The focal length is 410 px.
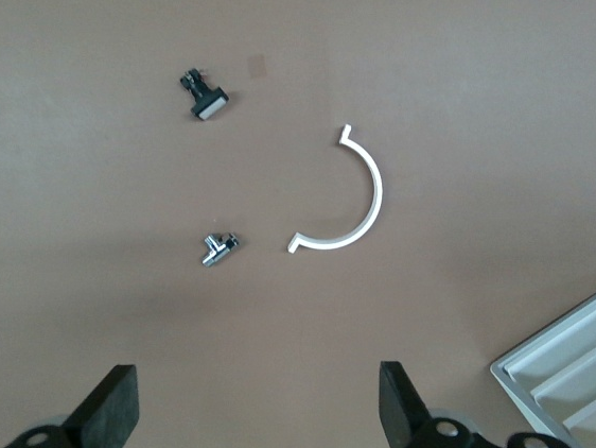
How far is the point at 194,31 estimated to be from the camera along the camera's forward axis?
557 mm

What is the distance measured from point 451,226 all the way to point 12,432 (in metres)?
0.764

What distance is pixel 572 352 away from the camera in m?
0.615

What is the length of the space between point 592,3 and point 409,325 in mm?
515

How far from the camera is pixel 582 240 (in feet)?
2.028

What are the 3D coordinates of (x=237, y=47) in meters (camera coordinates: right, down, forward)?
(-0.085, -0.245, 0.562)

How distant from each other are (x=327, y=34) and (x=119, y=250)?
432 mm

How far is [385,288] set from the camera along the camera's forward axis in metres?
0.624

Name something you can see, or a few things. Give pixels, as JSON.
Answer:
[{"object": "white half ring", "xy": [378, 193]}]

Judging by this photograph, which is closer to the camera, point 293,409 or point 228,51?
point 228,51

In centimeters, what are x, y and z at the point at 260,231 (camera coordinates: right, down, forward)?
(-5.6, 1.2, 60.6)

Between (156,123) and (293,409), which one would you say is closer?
(156,123)

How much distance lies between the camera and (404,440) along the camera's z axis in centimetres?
12.1

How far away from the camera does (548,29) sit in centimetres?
56.8

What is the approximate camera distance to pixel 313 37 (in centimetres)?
56.3

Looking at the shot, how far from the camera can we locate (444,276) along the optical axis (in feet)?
2.045

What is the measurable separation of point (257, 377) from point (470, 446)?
584 millimetres

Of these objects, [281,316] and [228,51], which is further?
[281,316]
